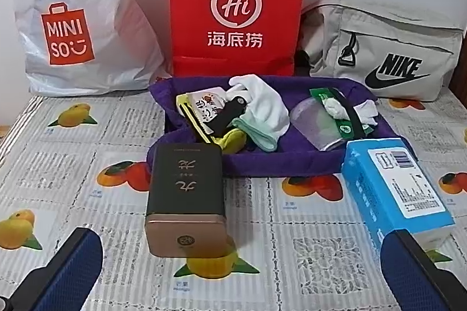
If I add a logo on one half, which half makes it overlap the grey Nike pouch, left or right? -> right
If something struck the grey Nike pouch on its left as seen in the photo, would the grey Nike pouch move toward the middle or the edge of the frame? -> the edge
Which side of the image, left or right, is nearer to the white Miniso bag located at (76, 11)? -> left
